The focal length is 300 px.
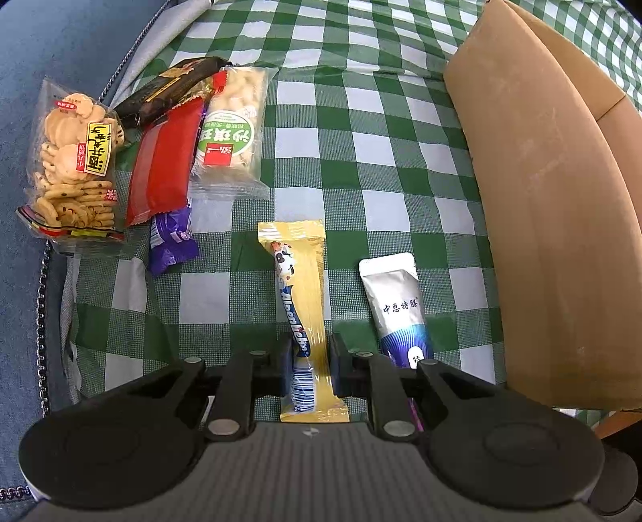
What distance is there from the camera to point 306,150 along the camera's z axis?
0.695 ft

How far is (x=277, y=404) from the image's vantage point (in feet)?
0.513

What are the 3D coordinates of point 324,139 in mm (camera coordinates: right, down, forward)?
(9, -100, 217)

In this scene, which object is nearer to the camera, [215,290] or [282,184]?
[215,290]

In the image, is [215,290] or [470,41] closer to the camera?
[215,290]

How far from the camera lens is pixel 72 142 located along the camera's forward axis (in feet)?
0.359

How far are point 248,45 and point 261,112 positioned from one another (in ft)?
0.419

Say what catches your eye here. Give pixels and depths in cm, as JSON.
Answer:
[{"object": "pouch", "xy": [395, 304], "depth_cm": 18.1}, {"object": "yellow snack bar", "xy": [301, 273], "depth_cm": 14.8}]

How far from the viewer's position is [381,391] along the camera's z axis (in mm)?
76

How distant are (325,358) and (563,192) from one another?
174 millimetres

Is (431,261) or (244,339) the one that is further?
(431,261)

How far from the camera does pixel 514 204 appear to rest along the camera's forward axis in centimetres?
18.2

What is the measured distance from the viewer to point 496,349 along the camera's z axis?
18.9 centimetres

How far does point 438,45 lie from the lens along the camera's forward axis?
28.3 centimetres

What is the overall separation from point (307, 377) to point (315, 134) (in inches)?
6.93

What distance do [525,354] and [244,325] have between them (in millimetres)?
193

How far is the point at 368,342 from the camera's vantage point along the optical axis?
178 mm

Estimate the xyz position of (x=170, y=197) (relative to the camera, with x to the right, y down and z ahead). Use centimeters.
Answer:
(-7.7, -3.9, 14.6)
